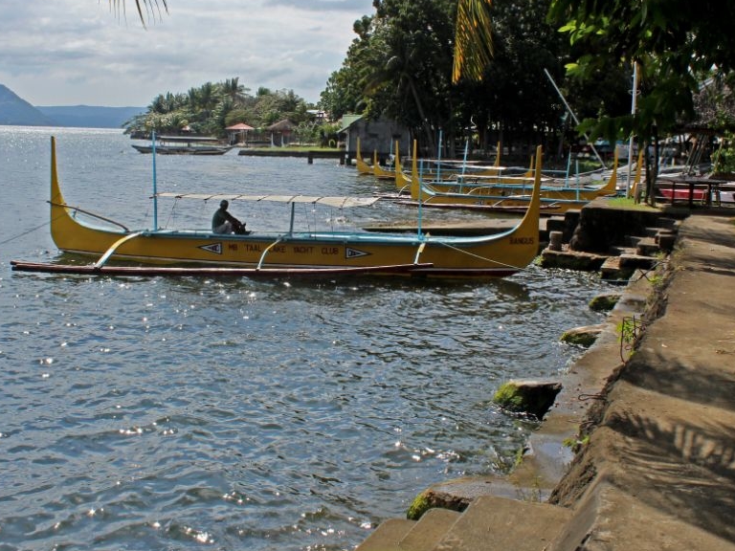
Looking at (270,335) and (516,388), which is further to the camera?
(270,335)

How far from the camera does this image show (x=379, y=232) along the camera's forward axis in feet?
76.4

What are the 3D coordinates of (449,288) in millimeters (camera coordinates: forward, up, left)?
(17881, -258, -1672)

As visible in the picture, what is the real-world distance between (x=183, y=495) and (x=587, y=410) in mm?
3677

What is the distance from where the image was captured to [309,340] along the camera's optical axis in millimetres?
13698

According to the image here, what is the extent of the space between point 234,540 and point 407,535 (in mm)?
2255

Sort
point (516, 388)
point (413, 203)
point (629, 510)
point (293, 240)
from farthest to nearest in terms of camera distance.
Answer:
point (413, 203)
point (293, 240)
point (516, 388)
point (629, 510)

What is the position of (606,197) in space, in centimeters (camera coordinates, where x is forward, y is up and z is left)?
(2960, 266, -809)

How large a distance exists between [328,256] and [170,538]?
11264 millimetres

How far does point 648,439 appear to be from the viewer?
207 inches

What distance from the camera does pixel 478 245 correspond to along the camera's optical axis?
59.5 feet

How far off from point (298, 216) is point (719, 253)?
840 inches

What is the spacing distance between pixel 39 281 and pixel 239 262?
4.32m

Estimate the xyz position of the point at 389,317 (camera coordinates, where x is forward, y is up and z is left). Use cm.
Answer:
(1534, -73, -37)

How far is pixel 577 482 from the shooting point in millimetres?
5186

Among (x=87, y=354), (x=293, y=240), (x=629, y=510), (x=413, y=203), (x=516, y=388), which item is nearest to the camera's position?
(x=629, y=510)

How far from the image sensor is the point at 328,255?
18.1m

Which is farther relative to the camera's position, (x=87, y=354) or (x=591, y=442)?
(x=87, y=354)

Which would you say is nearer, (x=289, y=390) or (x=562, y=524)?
(x=562, y=524)

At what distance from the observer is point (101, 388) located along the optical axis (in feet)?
36.5

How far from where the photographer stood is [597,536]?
3.90 meters

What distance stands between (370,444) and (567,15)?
5.26 metres

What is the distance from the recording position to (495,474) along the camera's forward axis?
766cm
